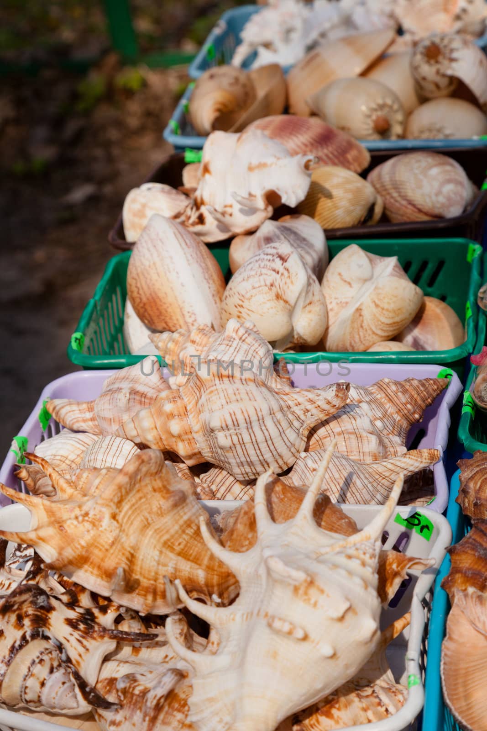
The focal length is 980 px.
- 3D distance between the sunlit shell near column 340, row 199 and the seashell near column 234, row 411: 27.3 centimetres
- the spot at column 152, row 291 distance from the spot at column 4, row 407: 43.8 centimetres
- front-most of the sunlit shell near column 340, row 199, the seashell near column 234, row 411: the seashell
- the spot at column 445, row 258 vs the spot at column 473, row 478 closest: the spot at column 473, row 478
